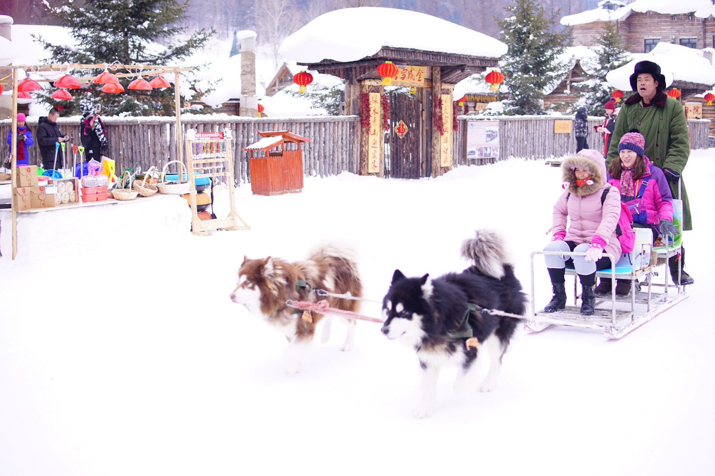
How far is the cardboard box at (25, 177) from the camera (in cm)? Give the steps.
Edge pixels: (27, 165), (27, 186)
True span ~ 23.6 cm
Span in pixels = 186 - 165 = 21 px
Focal length ~ 590 px
Depth = focal length * true span / span in pixels = 590 * 23.6 / 21 = 663.0 cm
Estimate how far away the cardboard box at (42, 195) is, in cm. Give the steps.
Edge pixels: (29, 196), (57, 196)
True span ~ 31.3 cm
Span in pixels = 57 - 29 = 28 px
Depth = focal length * true span / span in pixels = 590 * 31.3 / 28 = 659.5 cm
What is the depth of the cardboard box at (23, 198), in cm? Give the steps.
Edge pixels: (22, 187), (24, 210)
True span ~ 26.0 cm
Span in pixels = sqrt((24 - 22)**2 + (210 - 187)**2) = 23 px
Depth = focal length * true span / span in pixels = 590 * 26.0 / 23 = 667.0 cm
